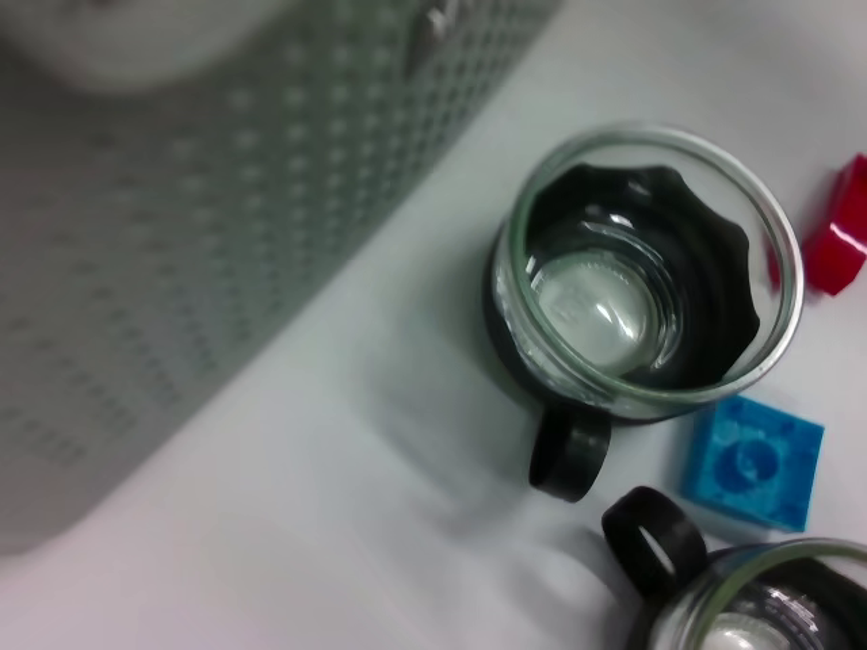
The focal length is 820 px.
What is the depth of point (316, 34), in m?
0.112
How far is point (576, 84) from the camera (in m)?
0.281
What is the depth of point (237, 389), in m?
0.231
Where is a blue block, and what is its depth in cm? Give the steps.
Position in the image: (755, 462)
Edge pixels: (739, 519), (765, 404)
Size in the image = √((765 − 739)² + (519 − 404)²) = 118 px
Physical size ≈ 3.4 cm
Distance from the camera = focal length × physical size / size in the image = 820 × 3.4 / 118 = 23.6 cm
